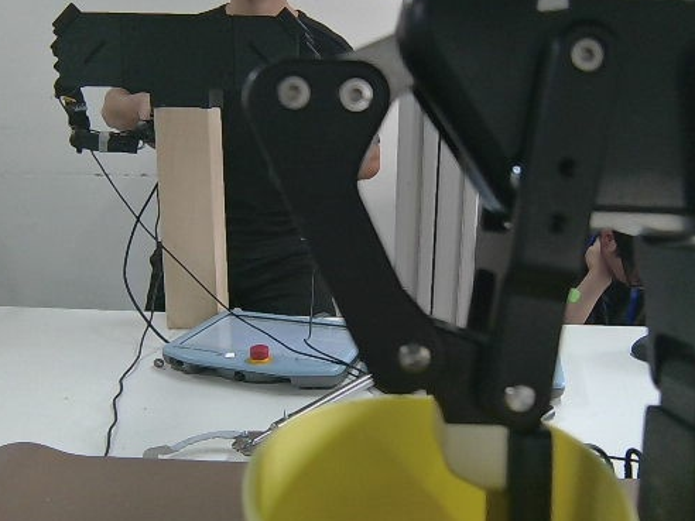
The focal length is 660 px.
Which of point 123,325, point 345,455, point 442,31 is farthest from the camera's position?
point 123,325

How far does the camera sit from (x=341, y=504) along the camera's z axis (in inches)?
5.84

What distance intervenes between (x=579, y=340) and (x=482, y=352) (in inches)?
44.06

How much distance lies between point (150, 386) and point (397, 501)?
2.912 ft

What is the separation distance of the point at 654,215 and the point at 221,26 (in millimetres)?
1068

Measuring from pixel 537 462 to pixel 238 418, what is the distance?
798 millimetres

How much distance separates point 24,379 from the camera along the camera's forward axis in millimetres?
999

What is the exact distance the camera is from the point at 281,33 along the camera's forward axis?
3.569 ft

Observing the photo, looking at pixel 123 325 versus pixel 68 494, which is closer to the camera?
pixel 68 494

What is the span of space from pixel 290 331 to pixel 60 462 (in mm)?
560

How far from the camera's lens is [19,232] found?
256.1 cm

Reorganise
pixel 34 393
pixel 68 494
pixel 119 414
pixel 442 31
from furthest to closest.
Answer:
pixel 34 393
pixel 119 414
pixel 68 494
pixel 442 31

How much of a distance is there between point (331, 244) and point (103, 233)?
102.26 inches

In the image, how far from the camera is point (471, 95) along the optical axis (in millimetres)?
125

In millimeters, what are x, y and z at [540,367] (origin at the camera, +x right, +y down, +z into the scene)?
(37, 21, 126)

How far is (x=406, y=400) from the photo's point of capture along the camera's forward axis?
0.156m

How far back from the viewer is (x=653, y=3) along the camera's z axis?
0.396ft

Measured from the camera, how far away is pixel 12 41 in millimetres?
2392

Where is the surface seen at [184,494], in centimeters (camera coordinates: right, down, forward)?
(-13.3, 19.2, 54.2)

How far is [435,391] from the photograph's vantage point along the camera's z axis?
130mm

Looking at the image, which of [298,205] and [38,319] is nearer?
[298,205]

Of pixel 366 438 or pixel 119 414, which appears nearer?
pixel 366 438

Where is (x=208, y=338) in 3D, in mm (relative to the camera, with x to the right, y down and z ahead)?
(-229, 128, 1091)
